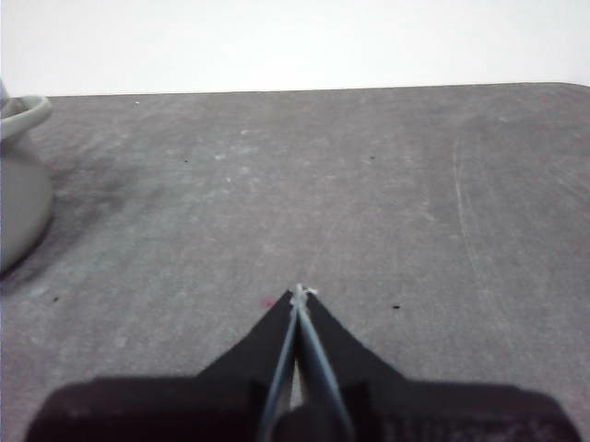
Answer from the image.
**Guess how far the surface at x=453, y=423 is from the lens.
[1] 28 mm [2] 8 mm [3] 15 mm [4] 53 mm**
[4]

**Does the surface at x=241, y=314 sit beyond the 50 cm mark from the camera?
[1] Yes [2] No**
[2]

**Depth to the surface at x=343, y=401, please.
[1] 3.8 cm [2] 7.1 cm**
[2]

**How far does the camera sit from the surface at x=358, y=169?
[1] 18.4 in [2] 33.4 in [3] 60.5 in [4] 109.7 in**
[1]

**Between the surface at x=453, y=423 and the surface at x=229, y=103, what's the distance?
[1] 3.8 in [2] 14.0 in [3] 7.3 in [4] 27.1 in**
[4]

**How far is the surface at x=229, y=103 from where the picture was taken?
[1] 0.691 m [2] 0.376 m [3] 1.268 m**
[1]

